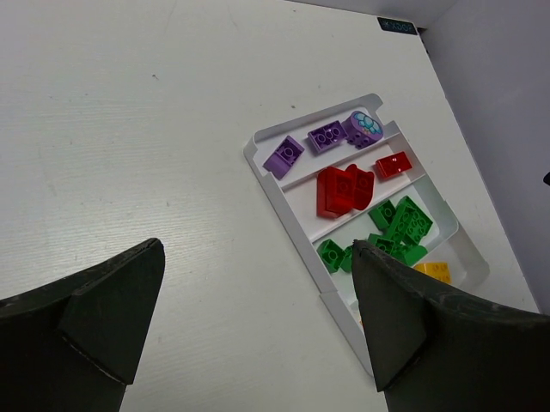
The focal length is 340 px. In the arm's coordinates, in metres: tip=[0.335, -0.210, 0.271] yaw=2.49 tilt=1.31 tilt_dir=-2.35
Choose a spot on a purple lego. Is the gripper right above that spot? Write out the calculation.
Purple lego: pixel (289, 150)
Going straight down, the gripper lands at: (165, 306)
Gap right in the image ≈ 0.138 m
Gap up in the image ≈ 0.213 m
Image right, in the arm's axes = (cos(yaw), sin(yaw)) = (cos(2.49), sin(2.49)) = (-0.795, 0.606)
Image up, in the arm's axes = (-sin(yaw), cos(yaw)) = (-0.606, -0.795)
Move = gap right * image right + gap up * image up = 0.138 * (-0.795, 0.606) + 0.213 * (-0.606, -0.795) = (-0.239, -0.086) m
Goal = tip + move = (0.335, -0.210) + (-0.239, -0.086) = (0.096, -0.296) m
Distance to move = sqrt((-0.239)^2 + (-0.086)^2) = 0.254 m
Lined up (within 0.02 m)? 0.254 >= 0.02, so no
